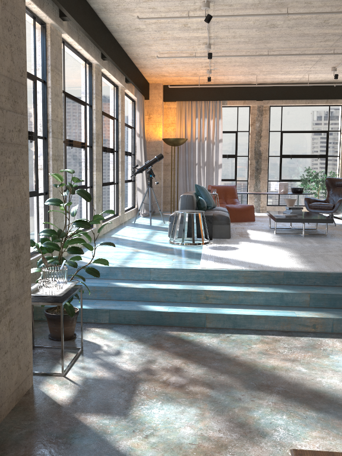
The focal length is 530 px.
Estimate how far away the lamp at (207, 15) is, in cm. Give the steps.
Endpoints: (205, 0), (208, 23)
True span ≈ 30.7 cm
Span in pixels = sqrt((208 - 205)^2 + (23 - 0)^2) = 23 px
Distance from the camera = focal length * true span / span in pixels = 530 * 30.7 / 23 = 707.4 cm
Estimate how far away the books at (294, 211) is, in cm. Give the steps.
Endpoints: (283, 211), (302, 211)
True span ≈ 34.4 cm
Span in pixels = 302 - 283 = 19 px
Distance from the camera = focal length * true span / span in pixels = 530 * 34.4 / 19 = 959.6 cm
